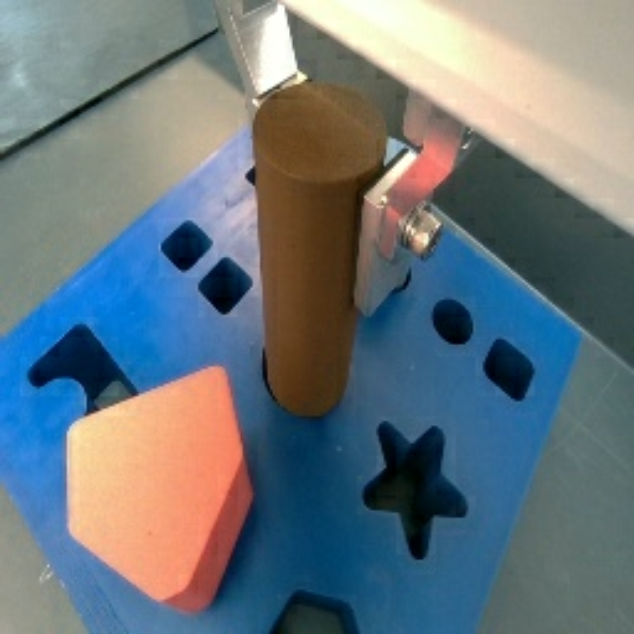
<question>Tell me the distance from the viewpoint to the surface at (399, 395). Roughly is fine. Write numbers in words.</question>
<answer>nineteen centimetres</answer>
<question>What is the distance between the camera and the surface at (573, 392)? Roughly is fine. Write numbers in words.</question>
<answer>twenty-five centimetres</answer>
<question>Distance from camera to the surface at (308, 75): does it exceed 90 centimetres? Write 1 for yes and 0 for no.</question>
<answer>0</answer>
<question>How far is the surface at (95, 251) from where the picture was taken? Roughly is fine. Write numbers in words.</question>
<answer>twenty-eight centimetres</answer>
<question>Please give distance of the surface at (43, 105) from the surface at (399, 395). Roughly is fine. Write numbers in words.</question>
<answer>thirty-five centimetres</answer>
